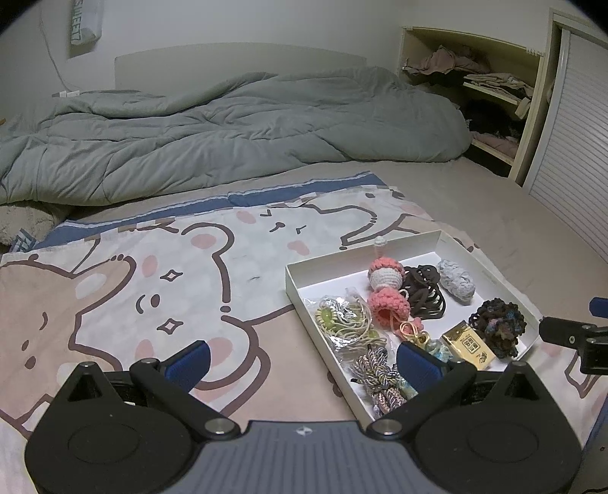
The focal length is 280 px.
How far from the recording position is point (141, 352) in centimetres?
31.0

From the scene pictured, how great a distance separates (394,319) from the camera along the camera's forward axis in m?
0.356

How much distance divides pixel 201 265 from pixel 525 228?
0.876 m

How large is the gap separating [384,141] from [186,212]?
2.233 feet

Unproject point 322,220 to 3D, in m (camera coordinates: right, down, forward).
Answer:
(0.037, -0.114, 0.555)

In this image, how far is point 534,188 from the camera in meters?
0.833

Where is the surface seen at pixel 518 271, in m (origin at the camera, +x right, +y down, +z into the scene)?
(0.492, -0.014, 0.515)

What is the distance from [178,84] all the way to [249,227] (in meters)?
0.846

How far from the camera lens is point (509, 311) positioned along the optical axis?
32.2 centimetres

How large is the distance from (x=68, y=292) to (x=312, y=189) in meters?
0.568

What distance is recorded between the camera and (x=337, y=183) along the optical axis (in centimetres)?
69.4

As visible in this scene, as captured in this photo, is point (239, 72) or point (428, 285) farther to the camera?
point (239, 72)

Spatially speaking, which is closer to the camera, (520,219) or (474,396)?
(474,396)

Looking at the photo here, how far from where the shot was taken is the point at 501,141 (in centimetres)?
93.7

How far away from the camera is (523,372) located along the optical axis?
0.070 m

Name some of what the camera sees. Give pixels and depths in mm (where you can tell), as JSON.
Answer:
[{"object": "cartoon bear blanket", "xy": [160, 281], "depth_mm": 398}, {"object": "slatted door", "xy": [569, 152]}, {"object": "rumpled grey duvet", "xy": [236, 129], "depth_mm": 716}, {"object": "braided cord", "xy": [376, 374]}]

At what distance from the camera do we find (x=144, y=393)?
0.078 meters

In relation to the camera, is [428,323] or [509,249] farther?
[509,249]
